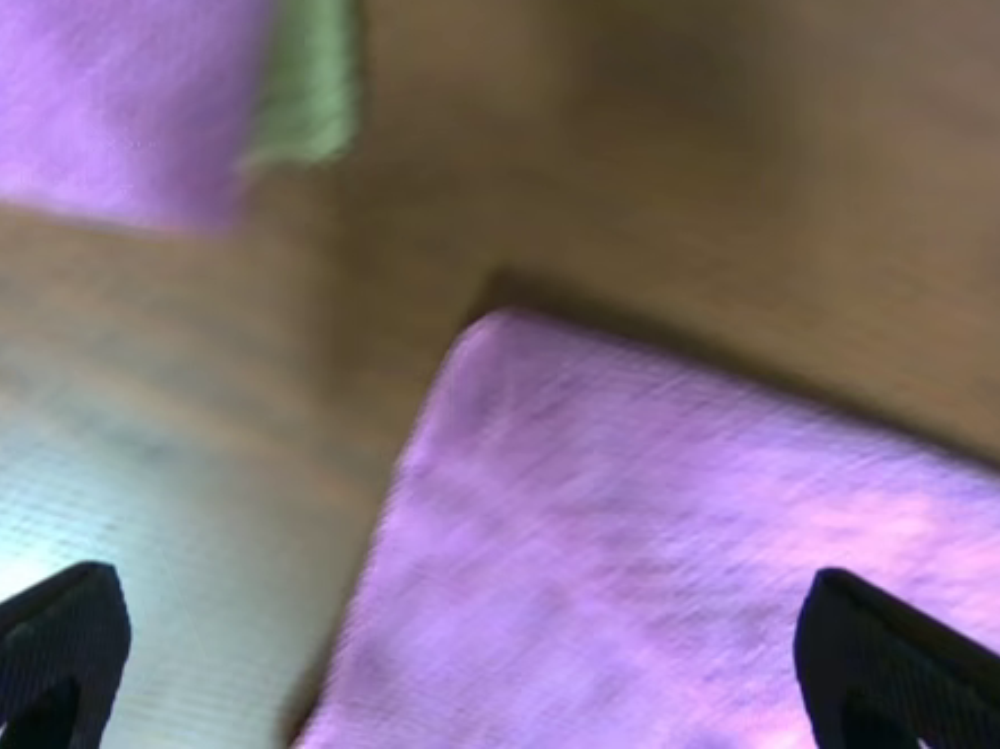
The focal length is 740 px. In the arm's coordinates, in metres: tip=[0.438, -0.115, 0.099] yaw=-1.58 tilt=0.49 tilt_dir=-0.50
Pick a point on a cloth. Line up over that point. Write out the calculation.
Cloth: pixel (633, 492)
Where the gripper would land: (354, 455)
Error right in the image ≈ 0.082 m
Error up in the image ≈ -0.013 m
Image right, in the arm's axes = (cos(yaw), sin(yaw)) = (cos(-1.58), sin(-1.58)) = (-0.009, -1.000)
Image up, in the arm's axes = (-sin(yaw), cos(yaw)) = (1.000, -0.009)
Move = error right × image right + error up × image up = 0.082 × (-0.009, -1.000) + (-0.013) × (1.000, -0.009) = (-0.014, -0.082) m
Goal = tip + move = (0.438, -0.115) + (-0.014, -0.082) = (0.424, -0.197) m
Length of the move = √((-0.014)² + (-0.082)²) = 0.083 m
Lined up already (within 0.02 m)? 0.083 ≥ 0.02, so no
